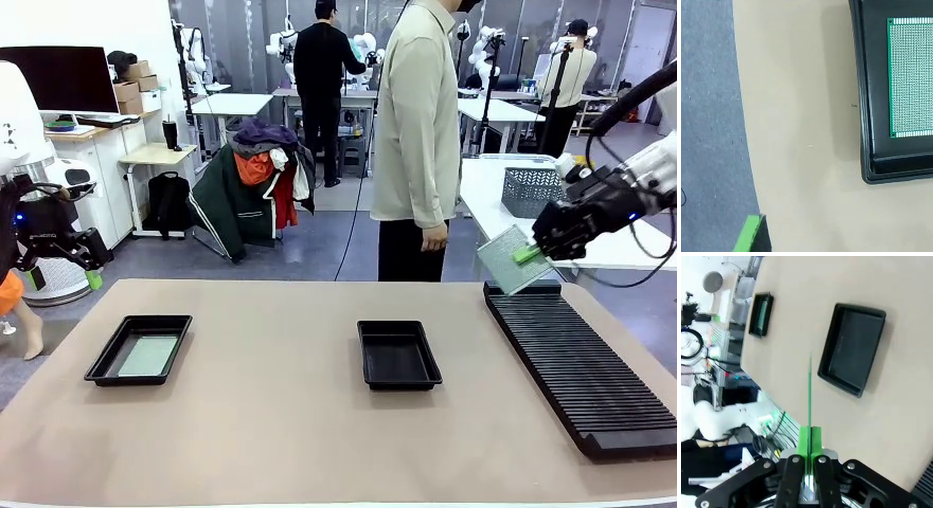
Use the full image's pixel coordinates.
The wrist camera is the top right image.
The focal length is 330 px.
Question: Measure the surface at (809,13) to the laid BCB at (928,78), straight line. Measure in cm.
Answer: Somewhere around 13.1cm.

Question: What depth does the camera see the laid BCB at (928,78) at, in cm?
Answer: Around 29.7cm.

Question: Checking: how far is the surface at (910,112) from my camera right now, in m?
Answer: Close to 0.310m.

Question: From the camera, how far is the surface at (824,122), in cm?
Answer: It's 32.5cm away.

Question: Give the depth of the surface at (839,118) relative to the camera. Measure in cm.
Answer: About 32.2cm from the camera.

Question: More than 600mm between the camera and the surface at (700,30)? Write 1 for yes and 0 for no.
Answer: 1

